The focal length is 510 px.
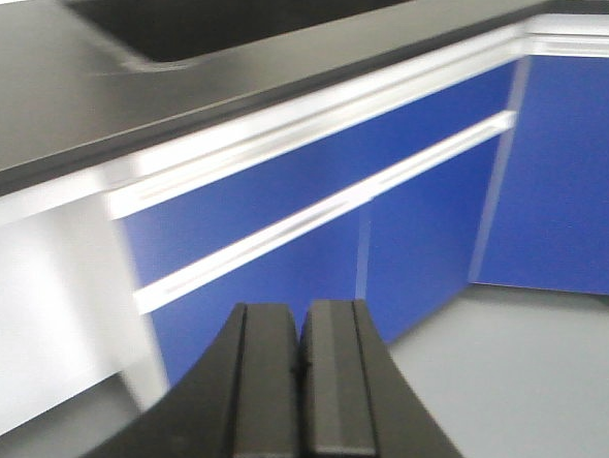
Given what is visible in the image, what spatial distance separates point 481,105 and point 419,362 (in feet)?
2.027

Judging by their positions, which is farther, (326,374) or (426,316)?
(426,316)

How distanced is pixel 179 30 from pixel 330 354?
107.0 cm

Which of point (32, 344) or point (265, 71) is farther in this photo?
point (32, 344)

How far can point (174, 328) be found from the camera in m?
0.679

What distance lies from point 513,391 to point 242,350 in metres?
1.154

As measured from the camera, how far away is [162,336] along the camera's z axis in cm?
67.6

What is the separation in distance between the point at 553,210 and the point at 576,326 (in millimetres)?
316

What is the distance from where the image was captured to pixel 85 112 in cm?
50.8

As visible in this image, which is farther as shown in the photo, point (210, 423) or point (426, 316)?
point (426, 316)

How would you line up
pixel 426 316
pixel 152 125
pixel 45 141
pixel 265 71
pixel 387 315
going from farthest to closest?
pixel 426 316 → pixel 387 315 → pixel 265 71 → pixel 152 125 → pixel 45 141

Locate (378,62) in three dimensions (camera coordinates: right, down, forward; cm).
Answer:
(9.8, -22.0, 66.8)

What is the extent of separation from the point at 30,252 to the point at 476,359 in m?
0.945

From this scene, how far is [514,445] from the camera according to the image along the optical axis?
105.3cm

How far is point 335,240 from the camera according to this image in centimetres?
81.1

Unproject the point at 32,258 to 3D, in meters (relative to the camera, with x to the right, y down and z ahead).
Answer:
(-0.490, 0.054, 0.921)

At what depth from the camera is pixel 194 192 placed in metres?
0.582

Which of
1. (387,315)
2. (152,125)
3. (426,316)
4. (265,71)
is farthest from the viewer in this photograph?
(426,316)

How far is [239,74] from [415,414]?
1.831ft

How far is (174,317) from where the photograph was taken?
667 millimetres

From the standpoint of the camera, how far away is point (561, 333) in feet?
3.990

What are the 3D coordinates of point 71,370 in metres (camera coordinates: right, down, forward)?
(-0.518, 0.314, 1.149)

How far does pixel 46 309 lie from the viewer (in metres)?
0.997
